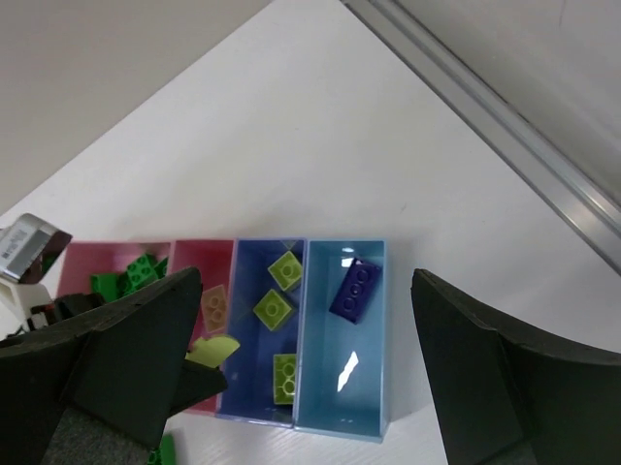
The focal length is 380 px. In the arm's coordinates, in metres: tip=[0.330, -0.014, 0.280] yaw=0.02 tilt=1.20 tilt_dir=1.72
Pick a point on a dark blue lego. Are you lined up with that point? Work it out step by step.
Dark blue lego: pixel (354, 293)
Going straight down, the gripper lands at: (397, 323)
Offset right in the image: about -0.038 m
Offset up in the image: about 0.030 m
Image right, in the arm's axes = (cos(yaw), sin(yaw)) = (cos(0.02), sin(0.02)) = (1.000, 0.020)
Image up, in the arm's axes = (-sin(yaw), cos(yaw)) = (-0.020, 1.000)
Move = offset right * image right + offset up * image up = -0.038 * (1.000, 0.020) + 0.030 * (-0.020, 1.000) = (-0.039, 0.029) m
New position = tip + move = (0.330, -0.014) + (-0.039, 0.029) = (0.291, 0.015) m
Length of the move = sqrt((-0.039)^2 + 0.029^2) = 0.049 m
Lined up (within 0.02 m)? 0.049 >= 0.02, so no
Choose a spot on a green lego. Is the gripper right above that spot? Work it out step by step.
Green lego: pixel (283, 360)
Going straight down, the gripper lands at: (397, 323)
Offset right in the image: about -0.111 m
Offset up in the image: about -0.037 m
Image right, in the arm's axes = (cos(yaw), sin(yaw)) = (cos(0.02), sin(0.02)) = (1.000, 0.020)
Image up, in the arm's axes = (-sin(yaw), cos(yaw)) = (-0.020, 1.000)
Move = offset right * image right + offset up * image up = -0.111 * (1.000, 0.020) + (-0.037) * (-0.020, 1.000) = (-0.110, -0.039) m
New position = tip + move = (0.330, -0.014) + (-0.110, -0.039) = (0.220, -0.053) m
Length of the move = sqrt((-0.110)^2 + (-0.039)^2) = 0.117 m
Lined up (within 0.02 m)? 0.117 >= 0.02, so no
